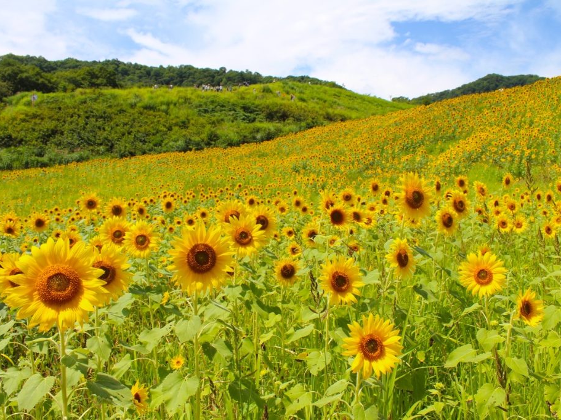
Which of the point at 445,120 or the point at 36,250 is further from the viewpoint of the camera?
the point at 445,120

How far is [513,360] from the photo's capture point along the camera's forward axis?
5.24ft

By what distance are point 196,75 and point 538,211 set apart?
74846 mm

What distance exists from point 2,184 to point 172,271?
65.9 feet

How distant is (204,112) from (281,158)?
743 inches

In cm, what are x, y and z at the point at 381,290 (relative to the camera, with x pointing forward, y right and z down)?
(221, 57, 46)

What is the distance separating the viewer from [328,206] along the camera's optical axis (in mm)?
3461

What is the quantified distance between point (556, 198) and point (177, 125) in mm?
28234

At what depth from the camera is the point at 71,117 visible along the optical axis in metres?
29.9

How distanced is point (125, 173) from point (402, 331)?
57.6 ft

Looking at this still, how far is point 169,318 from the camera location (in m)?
2.24

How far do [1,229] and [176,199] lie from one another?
3.47 m

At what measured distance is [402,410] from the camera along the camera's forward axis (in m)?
2.05

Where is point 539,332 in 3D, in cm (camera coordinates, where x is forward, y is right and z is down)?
(227, 151, 71)

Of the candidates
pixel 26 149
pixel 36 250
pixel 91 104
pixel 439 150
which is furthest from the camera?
pixel 91 104

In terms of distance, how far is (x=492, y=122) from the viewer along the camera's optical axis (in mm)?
14047

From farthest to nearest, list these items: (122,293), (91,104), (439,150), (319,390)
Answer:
1. (91,104)
2. (439,150)
3. (319,390)
4. (122,293)

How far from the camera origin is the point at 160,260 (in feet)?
12.3

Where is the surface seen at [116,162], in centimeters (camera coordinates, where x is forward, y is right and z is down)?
(2149, -912, -263)

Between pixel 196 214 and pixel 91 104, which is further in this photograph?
pixel 91 104

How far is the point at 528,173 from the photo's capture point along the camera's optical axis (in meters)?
3.54

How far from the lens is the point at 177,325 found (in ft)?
4.90

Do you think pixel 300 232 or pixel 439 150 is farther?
pixel 439 150
